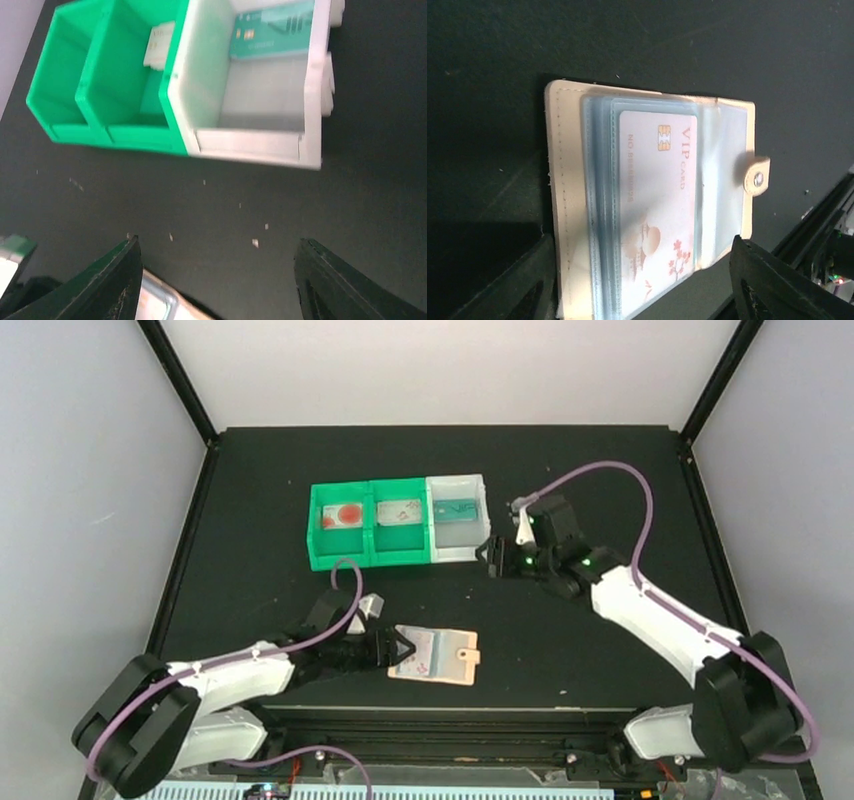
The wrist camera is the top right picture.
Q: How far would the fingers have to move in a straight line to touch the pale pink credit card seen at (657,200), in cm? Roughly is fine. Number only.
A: 3
